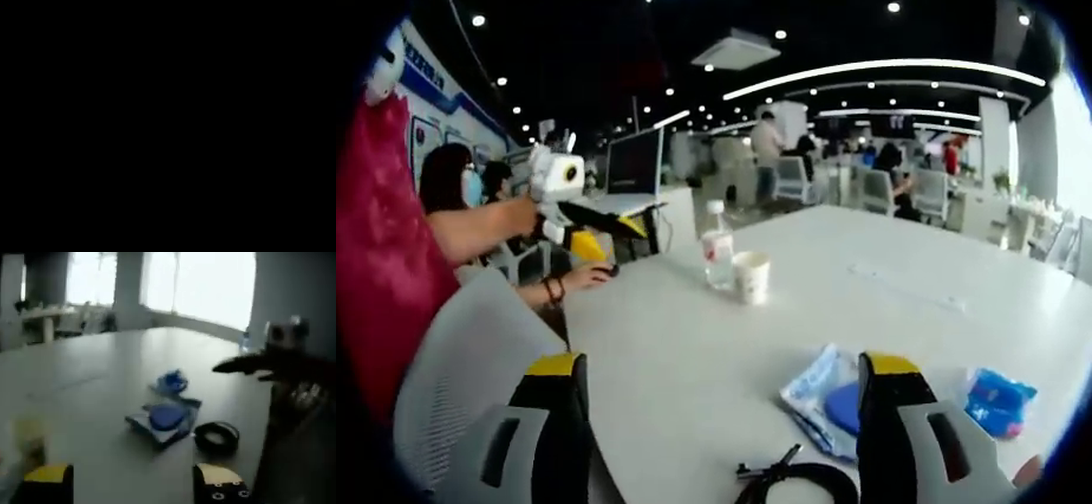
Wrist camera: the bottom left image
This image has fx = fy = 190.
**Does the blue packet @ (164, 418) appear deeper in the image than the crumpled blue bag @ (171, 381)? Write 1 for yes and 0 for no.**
0

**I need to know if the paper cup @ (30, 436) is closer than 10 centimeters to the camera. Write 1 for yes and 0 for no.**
0

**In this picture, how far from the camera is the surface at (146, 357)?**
92.6 centimeters

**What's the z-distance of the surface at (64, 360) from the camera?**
72.5 centimeters

